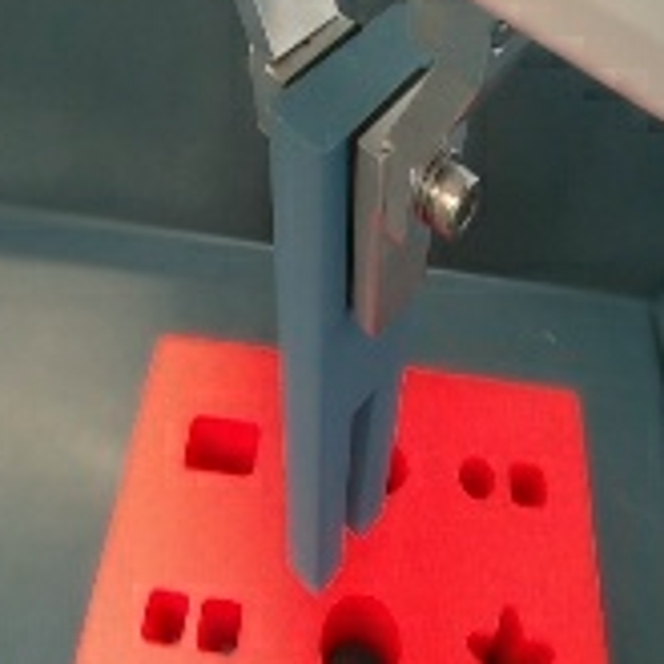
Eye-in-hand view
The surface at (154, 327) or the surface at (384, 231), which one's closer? surface at (384, 231)
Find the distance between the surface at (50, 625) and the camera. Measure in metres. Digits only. 0.318
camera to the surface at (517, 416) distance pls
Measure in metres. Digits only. 0.333
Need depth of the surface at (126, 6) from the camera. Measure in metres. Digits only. 0.388
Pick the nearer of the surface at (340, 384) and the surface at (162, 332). surface at (340, 384)
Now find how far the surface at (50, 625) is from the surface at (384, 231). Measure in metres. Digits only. 0.280
